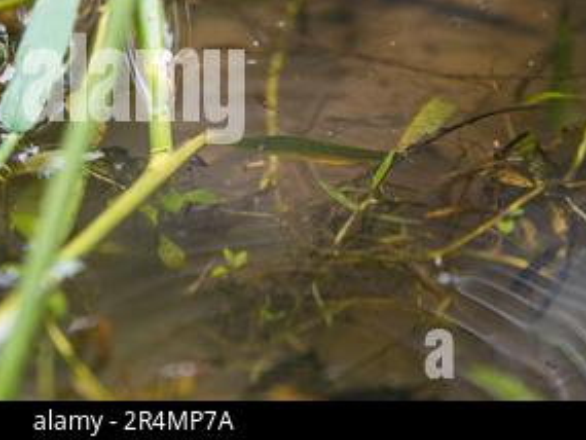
The distance from the floating leaf @ (311, 149) to the green leaf @ (50, 31) is 13.9 cm.
The real-world width of the floating leaf @ (311, 149) is close to 1.1 cm.
The floating leaf @ (311, 149) has a depth from the camera of 73.9 cm.
